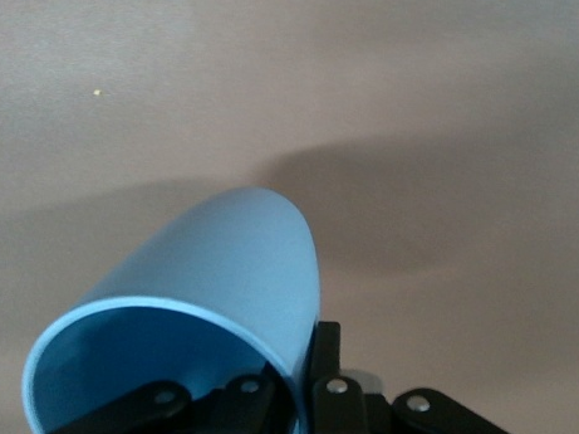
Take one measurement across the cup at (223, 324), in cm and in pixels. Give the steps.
Real span: about 6.0 cm
Endpoints: (79, 299), (309, 340)
Apparent span = sqrt((309 - 79)^2 + (340 - 299)^2) = 234 px
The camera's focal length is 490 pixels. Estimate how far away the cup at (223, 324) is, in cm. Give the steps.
Distance = focal length * real span / apparent span = 490 * 6.0 / 234 = 12.6 cm
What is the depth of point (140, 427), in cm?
10.0
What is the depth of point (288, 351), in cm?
12.2
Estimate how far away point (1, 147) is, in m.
0.246
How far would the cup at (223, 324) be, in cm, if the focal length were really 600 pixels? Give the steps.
Distance = focal length * real span / apparent span = 600 * 6.0 / 234 = 15.4 cm
